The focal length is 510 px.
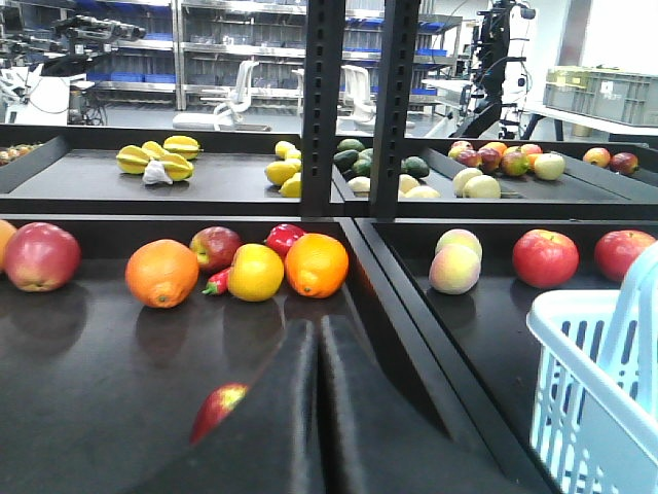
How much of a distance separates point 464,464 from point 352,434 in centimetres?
2.3

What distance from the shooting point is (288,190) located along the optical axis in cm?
115.8

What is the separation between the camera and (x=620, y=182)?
1402mm

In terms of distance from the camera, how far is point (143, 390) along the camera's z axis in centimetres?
53.4

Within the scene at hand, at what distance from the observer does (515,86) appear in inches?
94.13

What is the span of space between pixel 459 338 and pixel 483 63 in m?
2.240

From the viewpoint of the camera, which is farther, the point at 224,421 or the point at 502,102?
the point at 502,102

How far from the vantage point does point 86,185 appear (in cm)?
121.1

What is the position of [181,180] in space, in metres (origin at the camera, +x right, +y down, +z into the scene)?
(-0.346, -0.112, 1.292)

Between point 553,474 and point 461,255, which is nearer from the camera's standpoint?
point 553,474

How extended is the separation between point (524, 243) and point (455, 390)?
1.424 feet

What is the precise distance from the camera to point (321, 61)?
80.6 cm

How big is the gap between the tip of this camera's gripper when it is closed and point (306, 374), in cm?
2.1

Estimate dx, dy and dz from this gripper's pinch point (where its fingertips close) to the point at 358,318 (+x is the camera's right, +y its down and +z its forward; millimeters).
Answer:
(55, 98, 573)

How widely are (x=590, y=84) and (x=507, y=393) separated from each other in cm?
241.3

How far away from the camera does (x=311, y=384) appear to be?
0.303ft

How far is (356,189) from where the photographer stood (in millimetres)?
1090

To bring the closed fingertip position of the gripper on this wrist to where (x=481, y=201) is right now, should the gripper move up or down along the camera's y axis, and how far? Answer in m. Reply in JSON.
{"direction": "up", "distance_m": 0.077}

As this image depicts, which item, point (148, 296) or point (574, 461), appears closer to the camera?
point (574, 461)

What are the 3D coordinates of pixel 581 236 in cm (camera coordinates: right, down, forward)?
(47.8, 2.0, 93.2)

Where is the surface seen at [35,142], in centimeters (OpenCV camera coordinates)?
(-83.5, -24.4, 151.6)

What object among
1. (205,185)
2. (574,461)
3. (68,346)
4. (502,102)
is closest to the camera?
(574,461)

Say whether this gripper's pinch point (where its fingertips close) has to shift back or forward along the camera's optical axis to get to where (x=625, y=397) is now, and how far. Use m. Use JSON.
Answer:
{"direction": "forward", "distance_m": 0.202}

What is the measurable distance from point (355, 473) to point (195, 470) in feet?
0.080

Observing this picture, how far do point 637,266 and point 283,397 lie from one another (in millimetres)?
315

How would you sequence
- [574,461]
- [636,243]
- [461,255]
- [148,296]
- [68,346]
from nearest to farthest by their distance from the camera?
[574,461] → [68,346] → [148,296] → [461,255] → [636,243]

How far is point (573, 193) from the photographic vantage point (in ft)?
4.513
